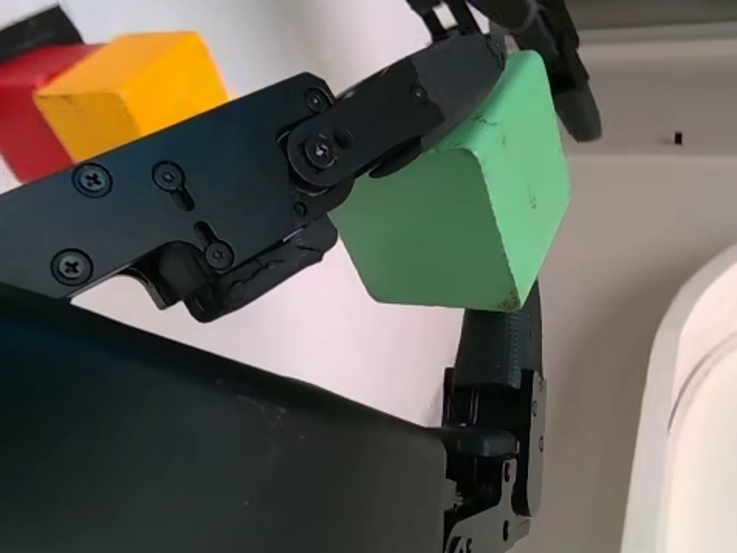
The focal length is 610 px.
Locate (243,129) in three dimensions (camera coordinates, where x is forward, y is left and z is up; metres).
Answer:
(0.084, 0.017, 0.020)

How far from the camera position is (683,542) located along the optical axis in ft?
1.908

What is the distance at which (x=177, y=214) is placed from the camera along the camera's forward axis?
0.254ft

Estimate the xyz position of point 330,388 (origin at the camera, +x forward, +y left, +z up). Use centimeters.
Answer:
(56.8, 3.5, -10.4)

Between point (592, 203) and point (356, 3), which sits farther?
point (592, 203)

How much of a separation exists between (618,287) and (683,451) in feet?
0.980

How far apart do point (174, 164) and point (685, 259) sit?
3.128ft

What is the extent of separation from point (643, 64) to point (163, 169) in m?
1.903

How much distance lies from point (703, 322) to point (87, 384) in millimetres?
792

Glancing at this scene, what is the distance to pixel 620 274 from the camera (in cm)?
89.9

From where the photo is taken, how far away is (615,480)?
2.267 ft

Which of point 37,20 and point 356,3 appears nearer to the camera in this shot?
point 37,20

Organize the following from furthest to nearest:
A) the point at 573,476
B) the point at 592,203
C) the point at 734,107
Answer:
1. the point at 734,107
2. the point at 592,203
3. the point at 573,476

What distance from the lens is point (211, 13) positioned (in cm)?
37.9

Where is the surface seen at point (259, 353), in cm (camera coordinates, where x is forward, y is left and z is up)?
(46.2, 8.2, -5.8)

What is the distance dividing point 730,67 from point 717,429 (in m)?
1.325

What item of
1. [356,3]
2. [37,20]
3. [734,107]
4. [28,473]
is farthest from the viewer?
[734,107]

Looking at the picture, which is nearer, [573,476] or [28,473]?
[28,473]

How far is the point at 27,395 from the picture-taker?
0.171 feet

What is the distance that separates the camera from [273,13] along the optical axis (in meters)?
0.430

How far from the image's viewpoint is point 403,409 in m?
0.737

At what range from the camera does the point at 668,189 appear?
3.238 feet

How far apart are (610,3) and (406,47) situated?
155.9 cm
